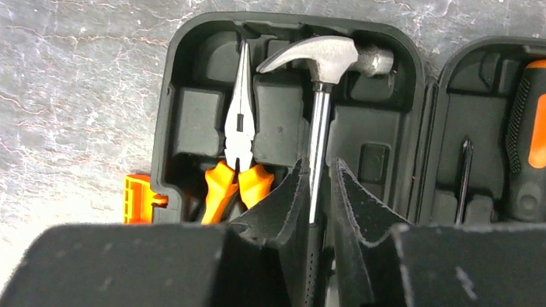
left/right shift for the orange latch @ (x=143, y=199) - Left 12.1 centimeters.
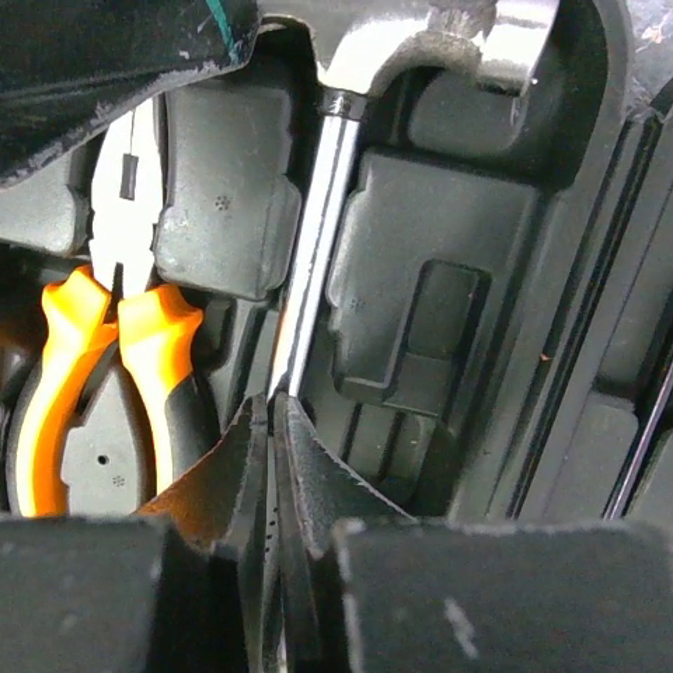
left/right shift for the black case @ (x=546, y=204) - Right 5.7 centimeters.
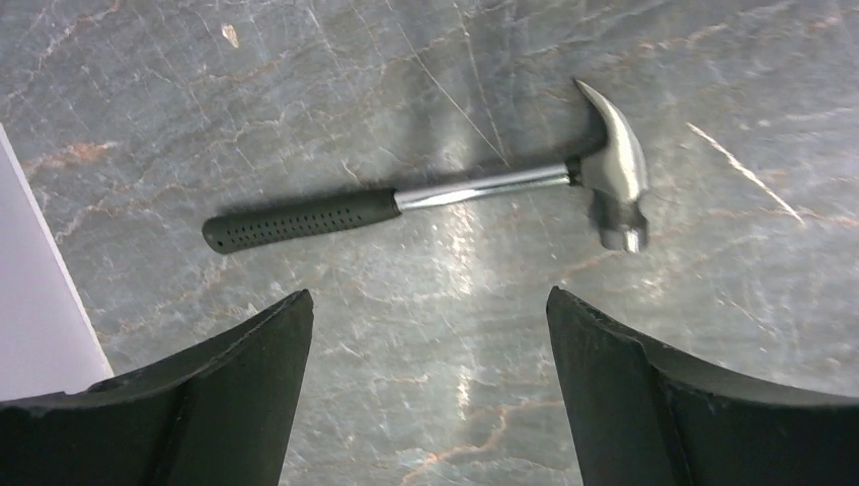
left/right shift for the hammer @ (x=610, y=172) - Right 7.1 centimeters.
